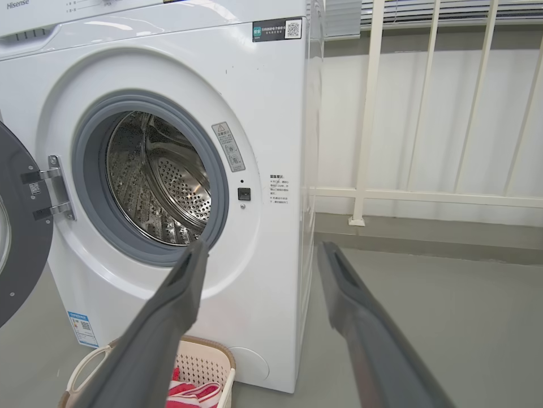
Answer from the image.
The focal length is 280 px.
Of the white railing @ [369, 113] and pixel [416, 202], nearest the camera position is the white railing @ [369, 113].
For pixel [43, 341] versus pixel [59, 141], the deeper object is pixel [43, 341].
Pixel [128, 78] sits 0.47 metres from the camera.
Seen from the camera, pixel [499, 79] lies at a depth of 1.23 metres.
